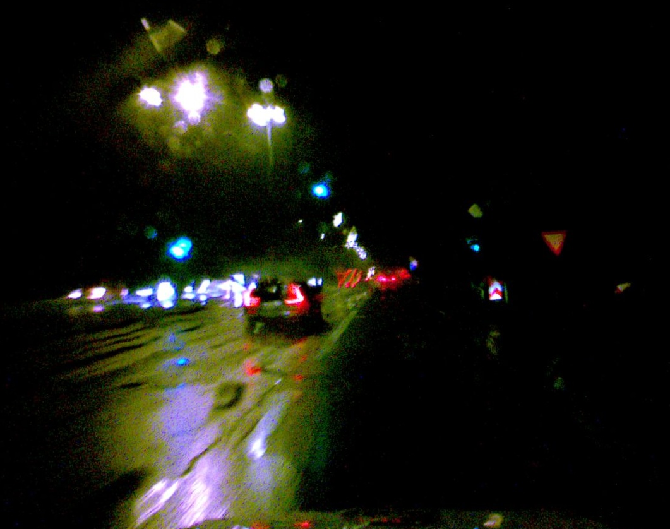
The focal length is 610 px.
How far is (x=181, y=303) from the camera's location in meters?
27.1

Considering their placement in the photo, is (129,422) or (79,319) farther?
(79,319)

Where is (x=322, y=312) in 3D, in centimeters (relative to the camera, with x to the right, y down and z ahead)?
(-38, 143, 1847)

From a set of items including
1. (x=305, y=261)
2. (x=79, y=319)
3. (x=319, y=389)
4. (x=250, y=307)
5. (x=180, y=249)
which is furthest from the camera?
(x=180, y=249)

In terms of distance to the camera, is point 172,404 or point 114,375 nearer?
point 172,404

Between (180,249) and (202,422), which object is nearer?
(202,422)

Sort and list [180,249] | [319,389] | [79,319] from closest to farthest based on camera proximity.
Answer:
1. [319,389]
2. [79,319]
3. [180,249]

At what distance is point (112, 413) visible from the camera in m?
6.78

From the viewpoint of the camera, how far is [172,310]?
2347 centimetres

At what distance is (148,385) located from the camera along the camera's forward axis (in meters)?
8.51

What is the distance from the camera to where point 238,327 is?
15.7 m

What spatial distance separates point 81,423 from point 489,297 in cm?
1843

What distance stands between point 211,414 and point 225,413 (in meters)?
0.17

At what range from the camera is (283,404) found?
23.1 ft

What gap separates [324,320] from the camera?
1776 centimetres

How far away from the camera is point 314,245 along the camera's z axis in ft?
29.9

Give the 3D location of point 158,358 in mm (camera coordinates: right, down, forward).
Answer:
(-3157, 1661, 11241)

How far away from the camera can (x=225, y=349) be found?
1206cm

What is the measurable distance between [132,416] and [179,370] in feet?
10.2

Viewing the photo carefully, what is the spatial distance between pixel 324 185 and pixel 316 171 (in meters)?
0.71

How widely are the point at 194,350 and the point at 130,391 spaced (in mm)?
3998

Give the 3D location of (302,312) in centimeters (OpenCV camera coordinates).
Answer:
(-85, 124, 1609)

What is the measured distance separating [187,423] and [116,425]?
2.26 ft
